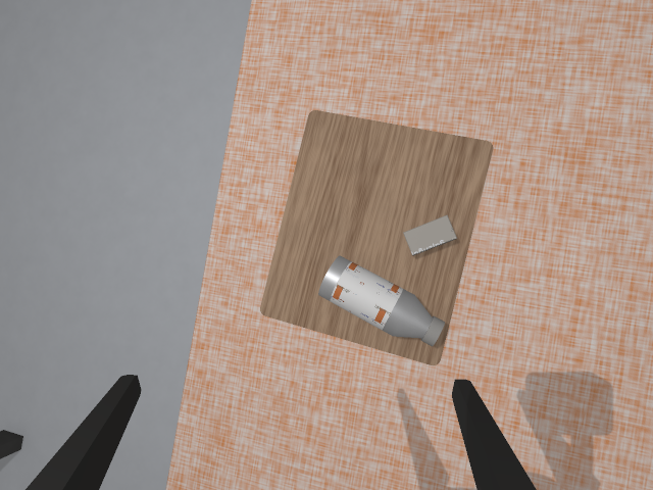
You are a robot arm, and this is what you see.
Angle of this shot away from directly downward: 13°
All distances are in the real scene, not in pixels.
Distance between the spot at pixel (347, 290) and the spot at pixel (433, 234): 4 in
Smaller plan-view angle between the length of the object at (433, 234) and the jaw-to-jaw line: 22°
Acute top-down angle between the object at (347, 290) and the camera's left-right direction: 28°
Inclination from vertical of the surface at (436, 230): 90°
